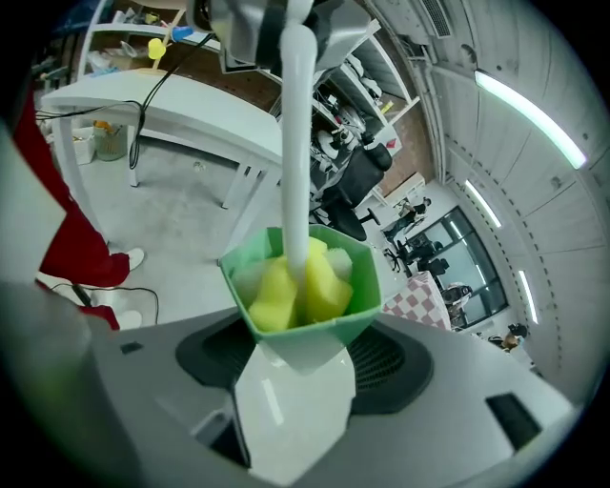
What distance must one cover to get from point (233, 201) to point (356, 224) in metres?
1.230

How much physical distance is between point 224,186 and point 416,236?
4.936 meters

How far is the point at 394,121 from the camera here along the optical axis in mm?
1273

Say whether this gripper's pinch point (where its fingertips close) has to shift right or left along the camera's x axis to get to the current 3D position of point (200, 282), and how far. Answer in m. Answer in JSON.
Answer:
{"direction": "left", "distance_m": 0.585}

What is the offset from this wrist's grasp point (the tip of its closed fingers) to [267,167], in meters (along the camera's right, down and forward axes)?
(-0.100, -0.266, 0.285)

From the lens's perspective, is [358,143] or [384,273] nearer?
[358,143]

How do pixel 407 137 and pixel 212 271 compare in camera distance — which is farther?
pixel 407 137

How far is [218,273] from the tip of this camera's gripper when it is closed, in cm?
88.3

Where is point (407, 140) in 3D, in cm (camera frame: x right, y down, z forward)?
(214.3, -205.1, 224.5)

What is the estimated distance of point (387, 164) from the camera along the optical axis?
49.49 inches

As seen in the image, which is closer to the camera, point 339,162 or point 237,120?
point 237,120

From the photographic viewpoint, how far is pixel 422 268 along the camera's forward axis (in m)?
3.531

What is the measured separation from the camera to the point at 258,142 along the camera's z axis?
326 millimetres

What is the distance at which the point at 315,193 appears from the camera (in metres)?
2.109

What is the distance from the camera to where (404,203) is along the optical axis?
12.440 ft

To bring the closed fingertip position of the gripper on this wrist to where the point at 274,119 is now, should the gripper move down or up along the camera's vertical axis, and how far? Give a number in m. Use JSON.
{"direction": "up", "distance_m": 0.705}

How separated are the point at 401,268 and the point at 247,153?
14.625 ft

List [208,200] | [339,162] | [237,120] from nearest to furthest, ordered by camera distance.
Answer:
1. [237,120]
2. [208,200]
3. [339,162]

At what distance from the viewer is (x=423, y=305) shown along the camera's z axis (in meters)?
0.750

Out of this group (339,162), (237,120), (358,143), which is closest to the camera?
(237,120)

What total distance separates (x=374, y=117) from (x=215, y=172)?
6.675ft

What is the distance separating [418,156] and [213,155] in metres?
4.215

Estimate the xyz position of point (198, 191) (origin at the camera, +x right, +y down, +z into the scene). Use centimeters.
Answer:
(-86.0, -39.9, 99.7)

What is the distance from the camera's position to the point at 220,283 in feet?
2.560

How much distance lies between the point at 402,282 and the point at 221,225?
3823mm

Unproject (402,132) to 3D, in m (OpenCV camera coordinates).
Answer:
(1.895, -2.066, 2.052)

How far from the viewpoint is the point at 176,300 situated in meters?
0.577
